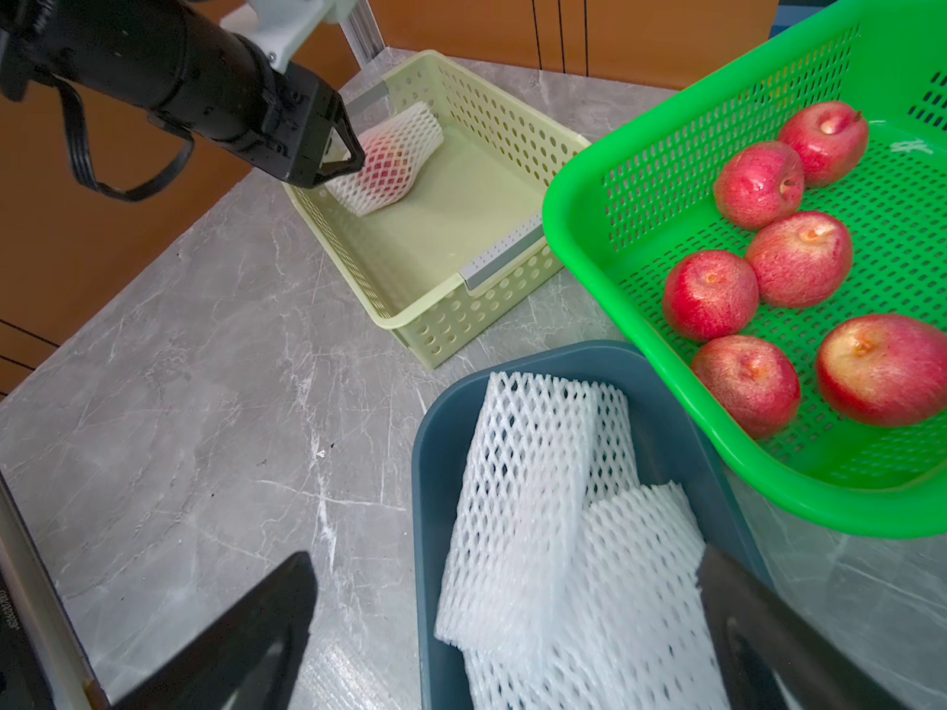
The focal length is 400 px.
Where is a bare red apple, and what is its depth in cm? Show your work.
Location: (889, 363)
Edge pixels: (890, 315), (890, 426)
Span in the image = 426 - 315 = 111 px
Actual span ≈ 5.8 cm
Distance = focal length · actual span / span in the image = 400 · 5.8 / 111 = 20.9 cm
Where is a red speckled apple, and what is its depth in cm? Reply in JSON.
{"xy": [712, 299], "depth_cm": 26.3}
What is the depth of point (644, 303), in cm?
33.1
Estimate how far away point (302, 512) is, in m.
0.31
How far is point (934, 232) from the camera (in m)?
0.30
